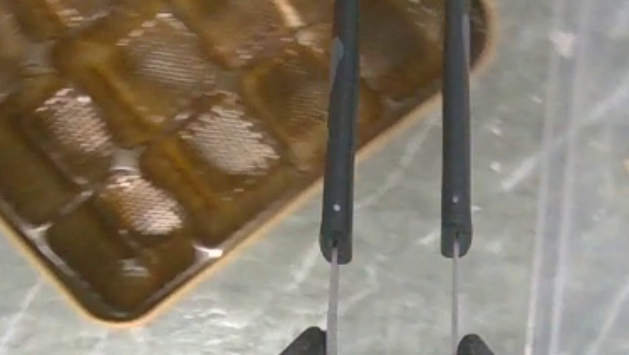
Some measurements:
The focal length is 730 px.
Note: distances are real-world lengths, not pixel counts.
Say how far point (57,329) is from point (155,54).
approx. 12.4 cm
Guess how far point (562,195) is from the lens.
approx. 31.9 cm
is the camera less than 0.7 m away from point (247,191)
yes
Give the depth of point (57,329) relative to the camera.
approx. 32.1 cm
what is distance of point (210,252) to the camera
approx. 26.4 cm
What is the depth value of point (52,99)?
approx. 30.3 cm
